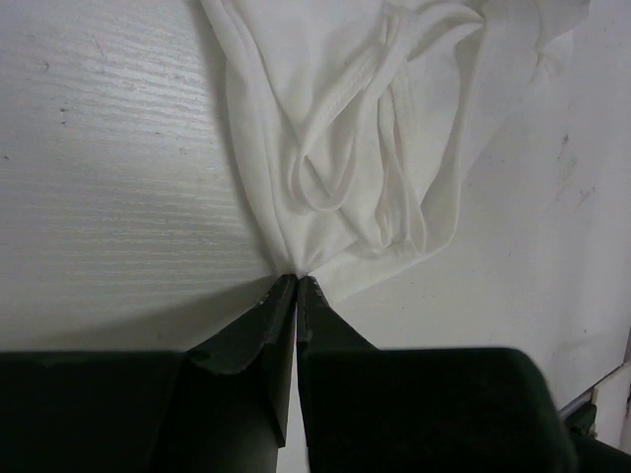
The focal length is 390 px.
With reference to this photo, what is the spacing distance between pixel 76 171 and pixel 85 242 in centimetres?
1.9

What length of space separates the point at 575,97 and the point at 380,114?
245 mm

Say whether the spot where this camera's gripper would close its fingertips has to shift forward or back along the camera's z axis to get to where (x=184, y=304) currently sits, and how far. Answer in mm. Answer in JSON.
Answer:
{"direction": "back", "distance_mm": 22}

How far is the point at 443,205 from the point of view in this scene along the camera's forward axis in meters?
0.206

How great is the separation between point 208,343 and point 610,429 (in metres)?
0.724

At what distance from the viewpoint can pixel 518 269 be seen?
28.7cm

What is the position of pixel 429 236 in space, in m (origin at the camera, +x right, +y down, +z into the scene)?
(0.064, -0.003, 0.203)

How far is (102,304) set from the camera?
111 millimetres

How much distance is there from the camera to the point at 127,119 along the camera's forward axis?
0.108 meters

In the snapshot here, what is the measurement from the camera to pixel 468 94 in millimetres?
194

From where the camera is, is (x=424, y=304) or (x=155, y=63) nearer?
(x=155, y=63)

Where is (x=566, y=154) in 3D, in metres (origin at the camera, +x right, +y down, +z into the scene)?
(0.212, -0.072, 0.312)

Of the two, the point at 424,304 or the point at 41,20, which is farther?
the point at 424,304

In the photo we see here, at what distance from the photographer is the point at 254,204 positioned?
133mm

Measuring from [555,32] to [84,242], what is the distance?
1.011 ft

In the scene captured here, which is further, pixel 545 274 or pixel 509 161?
pixel 545 274

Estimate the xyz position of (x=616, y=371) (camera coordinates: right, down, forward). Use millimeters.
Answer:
(446, 186, 550)

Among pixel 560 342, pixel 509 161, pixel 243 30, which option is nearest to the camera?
pixel 243 30

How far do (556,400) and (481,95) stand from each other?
1.165 feet

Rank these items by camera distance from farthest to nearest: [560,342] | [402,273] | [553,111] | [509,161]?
[560,342] → [553,111] → [509,161] → [402,273]

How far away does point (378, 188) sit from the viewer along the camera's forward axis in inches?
6.55

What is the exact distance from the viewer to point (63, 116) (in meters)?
0.099

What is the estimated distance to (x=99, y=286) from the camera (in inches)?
4.34

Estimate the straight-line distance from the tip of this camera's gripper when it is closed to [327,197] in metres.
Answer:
0.036

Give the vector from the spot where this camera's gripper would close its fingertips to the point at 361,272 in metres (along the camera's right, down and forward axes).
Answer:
(0.029, -0.003, 0.025)

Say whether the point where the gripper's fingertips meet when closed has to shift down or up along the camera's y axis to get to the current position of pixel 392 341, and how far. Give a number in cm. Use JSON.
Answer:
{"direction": "down", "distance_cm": 3.6}

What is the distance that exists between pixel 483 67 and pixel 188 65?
15.7 cm
